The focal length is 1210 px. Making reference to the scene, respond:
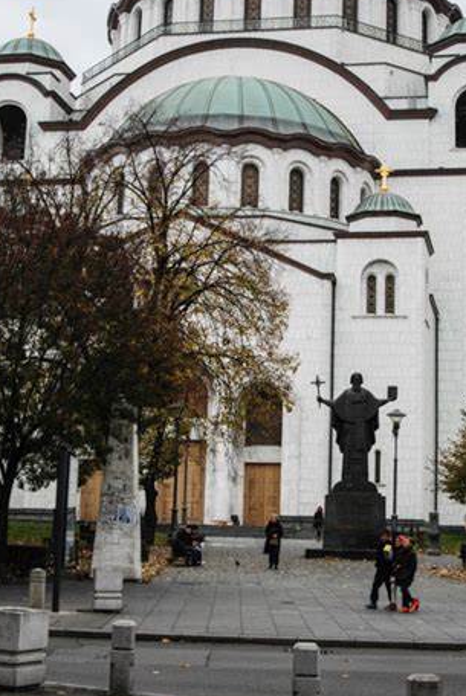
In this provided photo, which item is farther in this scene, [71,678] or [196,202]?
[196,202]

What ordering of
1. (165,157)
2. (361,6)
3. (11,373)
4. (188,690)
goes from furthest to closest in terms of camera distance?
(361,6) → (165,157) → (11,373) → (188,690)

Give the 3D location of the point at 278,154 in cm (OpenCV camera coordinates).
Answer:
(183, -773, 4822)

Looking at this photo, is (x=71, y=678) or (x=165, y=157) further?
(x=165, y=157)

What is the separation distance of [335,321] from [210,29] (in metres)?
18.7

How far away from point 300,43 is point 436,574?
3283 centimetres

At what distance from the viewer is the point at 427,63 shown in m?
57.3

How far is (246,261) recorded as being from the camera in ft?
102

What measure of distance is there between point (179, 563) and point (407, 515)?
15.9 m

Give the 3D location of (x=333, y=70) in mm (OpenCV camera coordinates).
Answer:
(4547, -12498, 54057)

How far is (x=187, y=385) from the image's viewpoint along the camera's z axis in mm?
28703

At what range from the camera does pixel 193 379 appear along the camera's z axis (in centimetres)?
2988

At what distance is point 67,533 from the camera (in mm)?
24886

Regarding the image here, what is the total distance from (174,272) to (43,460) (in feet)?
18.8

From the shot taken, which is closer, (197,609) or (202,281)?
(197,609)

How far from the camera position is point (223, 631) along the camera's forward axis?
56.7 ft

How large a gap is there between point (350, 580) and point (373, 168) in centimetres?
2864

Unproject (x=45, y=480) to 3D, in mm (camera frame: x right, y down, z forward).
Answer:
(-3879, 2718, 25329)

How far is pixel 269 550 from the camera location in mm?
28527

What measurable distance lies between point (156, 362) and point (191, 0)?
38321 millimetres

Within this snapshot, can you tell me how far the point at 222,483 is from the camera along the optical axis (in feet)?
147

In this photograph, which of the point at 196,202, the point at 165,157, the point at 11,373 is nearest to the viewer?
the point at 11,373

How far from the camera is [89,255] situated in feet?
81.8
